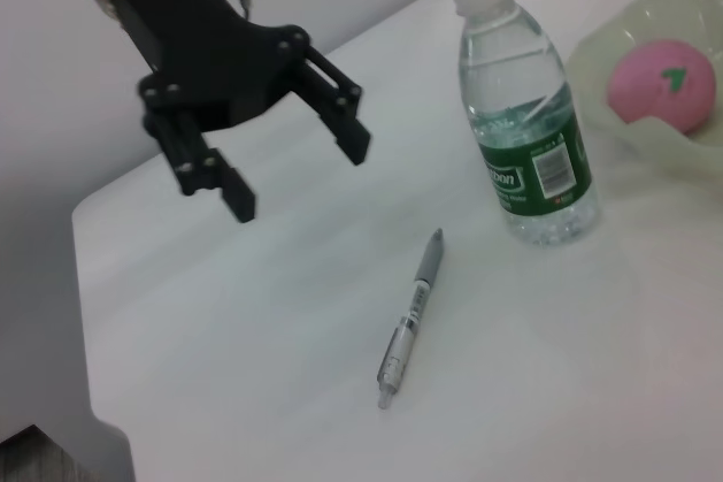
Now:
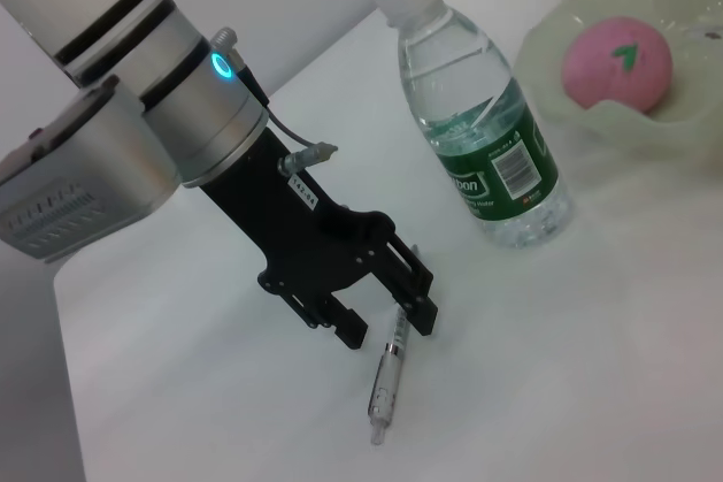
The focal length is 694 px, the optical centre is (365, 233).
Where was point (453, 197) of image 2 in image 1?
[487, 188]
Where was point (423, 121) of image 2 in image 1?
[472, 109]
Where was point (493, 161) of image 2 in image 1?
[534, 159]
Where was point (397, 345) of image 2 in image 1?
[412, 320]
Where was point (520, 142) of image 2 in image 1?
[562, 144]
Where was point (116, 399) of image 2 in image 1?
[130, 332]
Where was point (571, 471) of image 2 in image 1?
[567, 456]
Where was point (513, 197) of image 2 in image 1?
[546, 196]
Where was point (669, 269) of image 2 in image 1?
[685, 285]
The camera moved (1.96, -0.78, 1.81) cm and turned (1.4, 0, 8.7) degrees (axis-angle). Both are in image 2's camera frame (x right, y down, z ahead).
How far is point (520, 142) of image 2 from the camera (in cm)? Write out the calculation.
In image 1: (562, 144)
Lens distortion: small
With the camera's turn undone = (562, 144) rotated by (-1.4, 0, -8.7) degrees = (547, 132)
Parallax in x = 547 - 520 = 27 px
Pixels from centre = 547 - 365 = 182 px
Depth = (focal length * move right - pixels from centre * move ahead) / parallax = (694 * 1.96 - 182 * 1.81) / 27 = (1360.24 - 329.42) / 27 = 1030.82 / 27 = 38.2 cm
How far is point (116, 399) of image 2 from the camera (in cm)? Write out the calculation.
In image 1: (130, 332)
Lens distortion: small
With the camera's turn undone = (130, 332) rotated by (-1.4, 0, -8.7) degrees = (148, 384)
Parallax in x = 148 - 116 = 32 px
Pixels from centre = 148 - 365 = -217 px
Depth = (focal length * move right - pixels from centre * move ahead) / parallax = (694 * 1.96 - (-217) * 1.81) / 32 = (1360.24 - (-392.77)) / 32 = 1753.01 / 32 = 54.8 cm
